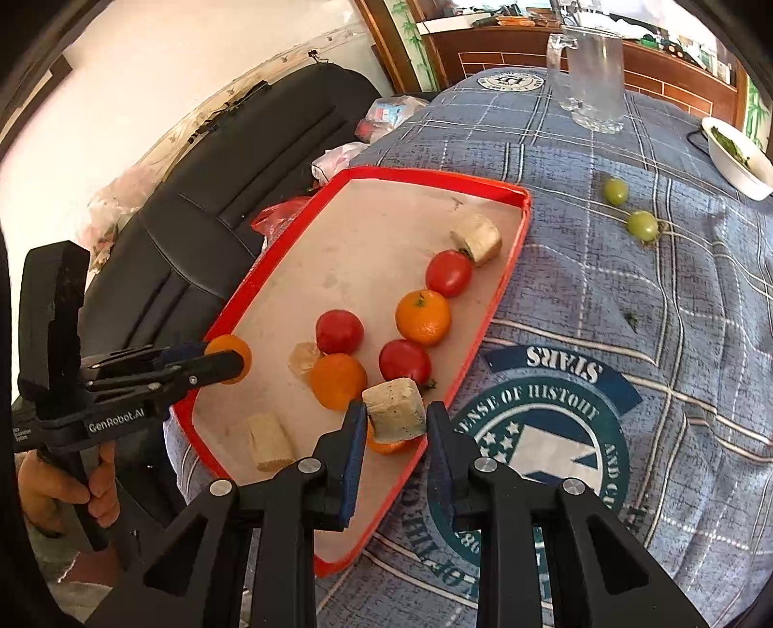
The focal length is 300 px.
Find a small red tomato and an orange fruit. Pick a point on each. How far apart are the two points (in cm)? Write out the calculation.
Small red tomato: at (449, 271), depth ~ 18.8 cm
Orange fruit: at (422, 315), depth ~ 17.6 cm
Difference across the image ~ 3.5 cm
Depth difference = 18.8 - 17.6 = 1.2 cm
Distance = sqrt(difference across the image**2 + depth difference**2) = sqrt(3.5**2 + 1.2**2) = 3.7 cm
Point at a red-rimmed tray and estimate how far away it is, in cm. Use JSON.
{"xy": [355, 256], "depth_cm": 25.4}
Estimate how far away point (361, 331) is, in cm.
20.2
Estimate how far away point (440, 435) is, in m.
0.097
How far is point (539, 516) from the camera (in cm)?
6.3
